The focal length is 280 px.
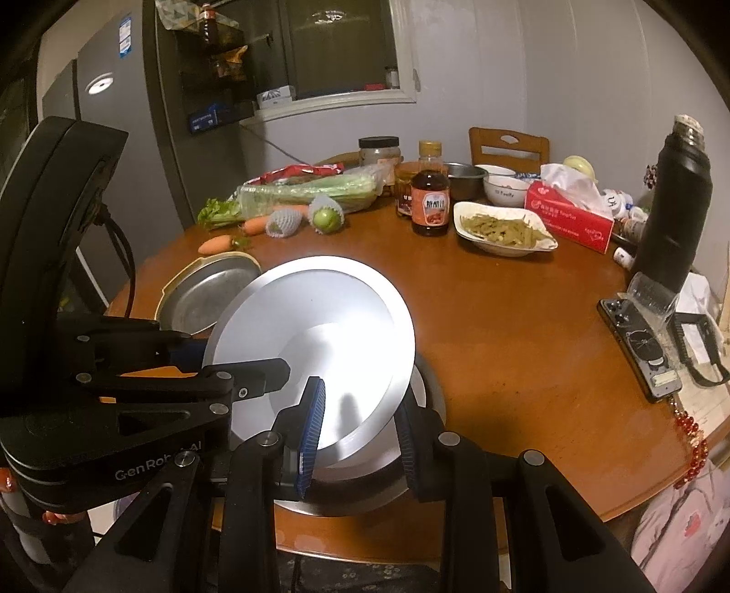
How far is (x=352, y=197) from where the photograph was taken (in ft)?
1.605

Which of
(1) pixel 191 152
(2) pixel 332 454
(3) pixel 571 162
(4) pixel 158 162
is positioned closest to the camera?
(2) pixel 332 454

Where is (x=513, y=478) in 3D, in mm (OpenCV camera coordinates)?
(44, 47, 61)

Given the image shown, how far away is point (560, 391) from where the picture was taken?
200mm

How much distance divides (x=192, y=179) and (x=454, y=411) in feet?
3.847

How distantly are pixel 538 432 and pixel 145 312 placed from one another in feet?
1.731

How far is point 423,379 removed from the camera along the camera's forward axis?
18.1 cm

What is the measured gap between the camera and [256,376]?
12.7 cm

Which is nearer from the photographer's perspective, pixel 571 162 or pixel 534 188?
pixel 534 188

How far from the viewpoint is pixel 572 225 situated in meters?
0.376

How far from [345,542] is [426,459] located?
0.129 meters

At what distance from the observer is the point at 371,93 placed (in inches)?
42.35

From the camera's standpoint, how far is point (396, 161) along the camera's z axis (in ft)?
1.811

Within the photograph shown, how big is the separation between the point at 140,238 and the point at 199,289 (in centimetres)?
96.3

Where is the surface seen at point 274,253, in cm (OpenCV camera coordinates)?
(-13.9, -9.6, 43.8)

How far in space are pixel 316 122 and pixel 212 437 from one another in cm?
151.1

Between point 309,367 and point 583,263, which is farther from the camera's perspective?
point 583,263

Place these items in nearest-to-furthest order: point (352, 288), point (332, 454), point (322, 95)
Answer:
point (332, 454)
point (352, 288)
point (322, 95)

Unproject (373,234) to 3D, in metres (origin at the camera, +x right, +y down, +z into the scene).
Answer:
(0.023, -0.129, 0.454)

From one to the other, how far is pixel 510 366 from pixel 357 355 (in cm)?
16.2

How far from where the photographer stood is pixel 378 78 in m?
1.041

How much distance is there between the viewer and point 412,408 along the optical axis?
0.096m
